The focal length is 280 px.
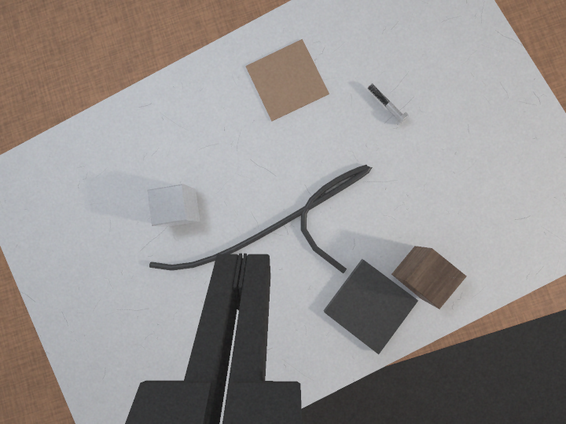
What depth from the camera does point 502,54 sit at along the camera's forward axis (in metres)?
0.322

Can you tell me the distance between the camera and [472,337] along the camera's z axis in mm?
305

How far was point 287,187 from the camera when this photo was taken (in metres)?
0.325

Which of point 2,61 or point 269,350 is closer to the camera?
point 269,350

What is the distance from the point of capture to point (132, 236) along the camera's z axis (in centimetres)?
33.0

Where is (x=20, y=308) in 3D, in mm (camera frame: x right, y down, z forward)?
(-311, 114, 332)

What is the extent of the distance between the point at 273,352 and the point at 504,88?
39.9 cm

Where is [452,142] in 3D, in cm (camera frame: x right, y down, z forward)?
(19.3, -7.9, 31.9)

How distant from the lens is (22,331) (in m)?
0.330

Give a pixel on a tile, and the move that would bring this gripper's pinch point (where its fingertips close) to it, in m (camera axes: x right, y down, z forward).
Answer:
(370, 306), offset (0.112, 0.079, 0.179)

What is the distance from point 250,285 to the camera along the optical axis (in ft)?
0.348

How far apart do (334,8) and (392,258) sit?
305 mm

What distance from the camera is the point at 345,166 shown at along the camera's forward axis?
323 millimetres

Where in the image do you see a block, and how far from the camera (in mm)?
[428,275], 271 mm

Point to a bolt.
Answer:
(388, 104)

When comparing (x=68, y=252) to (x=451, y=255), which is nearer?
(x=451, y=255)

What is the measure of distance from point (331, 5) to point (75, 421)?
0.572 metres

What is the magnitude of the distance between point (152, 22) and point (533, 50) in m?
0.454

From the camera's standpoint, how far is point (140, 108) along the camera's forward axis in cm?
34.0

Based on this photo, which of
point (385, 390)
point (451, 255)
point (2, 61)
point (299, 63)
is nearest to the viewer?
point (451, 255)
